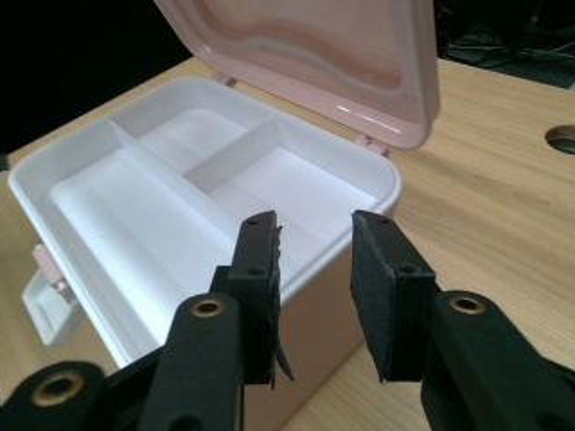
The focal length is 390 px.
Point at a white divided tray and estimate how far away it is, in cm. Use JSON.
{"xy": [139, 193], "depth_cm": 26.2}
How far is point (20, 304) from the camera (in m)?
0.349
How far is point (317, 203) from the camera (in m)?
0.228
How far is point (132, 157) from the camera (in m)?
0.290
